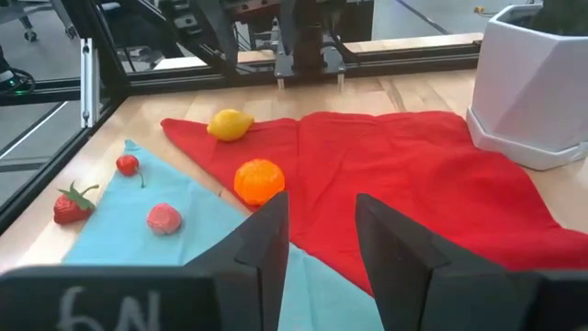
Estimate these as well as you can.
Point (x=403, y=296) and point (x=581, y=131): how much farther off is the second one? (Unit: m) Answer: About 0.226m.
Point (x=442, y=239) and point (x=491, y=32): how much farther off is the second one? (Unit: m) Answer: About 0.229m.
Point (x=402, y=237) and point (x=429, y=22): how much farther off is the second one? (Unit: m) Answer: About 3.189m.
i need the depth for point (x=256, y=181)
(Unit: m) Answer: About 0.304m.
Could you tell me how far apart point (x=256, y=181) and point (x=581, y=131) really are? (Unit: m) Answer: About 0.330m.
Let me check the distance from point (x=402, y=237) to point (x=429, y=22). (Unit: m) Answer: About 3.851m.
